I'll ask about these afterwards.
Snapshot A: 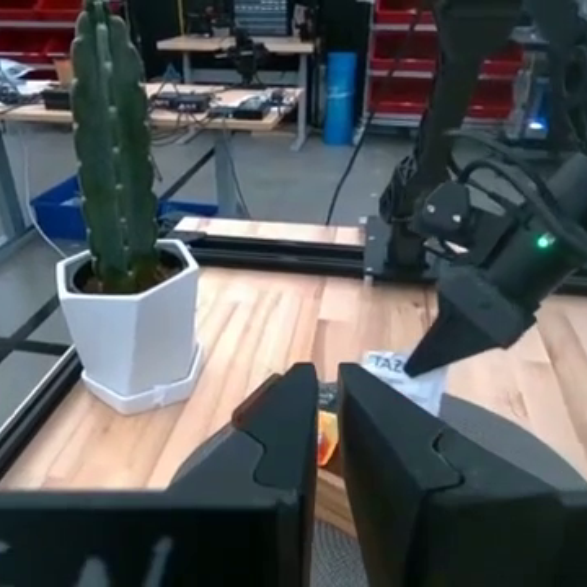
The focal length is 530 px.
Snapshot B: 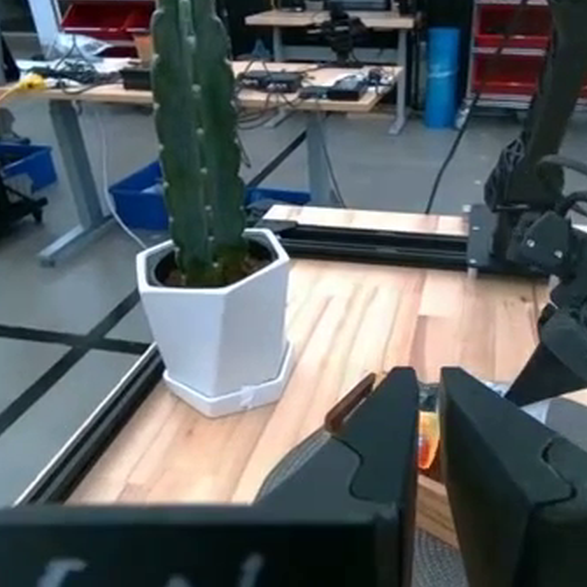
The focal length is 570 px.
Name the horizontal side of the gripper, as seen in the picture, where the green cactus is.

left

